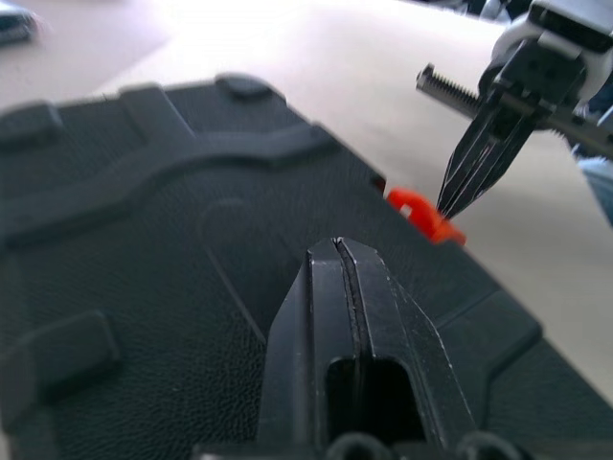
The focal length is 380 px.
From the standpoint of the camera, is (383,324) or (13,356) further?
(13,356)

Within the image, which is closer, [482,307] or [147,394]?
[147,394]

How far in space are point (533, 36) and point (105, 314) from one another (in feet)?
0.78

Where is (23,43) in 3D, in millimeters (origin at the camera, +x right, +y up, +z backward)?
(-232, 155, -310)

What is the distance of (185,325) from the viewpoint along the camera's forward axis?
9.9 centimetres

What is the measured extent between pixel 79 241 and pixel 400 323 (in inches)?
4.04

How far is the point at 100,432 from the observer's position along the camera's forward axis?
0.08 metres

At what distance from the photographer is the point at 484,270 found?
0.13 metres

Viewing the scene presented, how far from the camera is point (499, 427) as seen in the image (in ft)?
0.32

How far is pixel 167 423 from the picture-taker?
86 millimetres

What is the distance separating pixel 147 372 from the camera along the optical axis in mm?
91

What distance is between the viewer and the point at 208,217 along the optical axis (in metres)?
0.13

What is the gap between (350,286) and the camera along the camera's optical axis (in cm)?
6.9

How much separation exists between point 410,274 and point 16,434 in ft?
0.36

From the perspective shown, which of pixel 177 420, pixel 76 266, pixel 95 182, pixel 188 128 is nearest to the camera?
pixel 177 420

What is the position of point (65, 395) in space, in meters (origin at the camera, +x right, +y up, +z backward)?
(-0.056, -0.039, -0.088)

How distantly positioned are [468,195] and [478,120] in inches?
1.70

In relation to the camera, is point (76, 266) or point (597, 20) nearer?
point (76, 266)

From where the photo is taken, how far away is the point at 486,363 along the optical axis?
0.11 meters

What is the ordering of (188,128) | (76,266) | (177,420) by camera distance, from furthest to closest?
(188,128)
(76,266)
(177,420)

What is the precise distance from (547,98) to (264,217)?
16.6 cm

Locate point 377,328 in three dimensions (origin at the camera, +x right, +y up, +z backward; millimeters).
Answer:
(12, -16, -62)

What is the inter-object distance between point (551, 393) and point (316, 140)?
0.418 feet
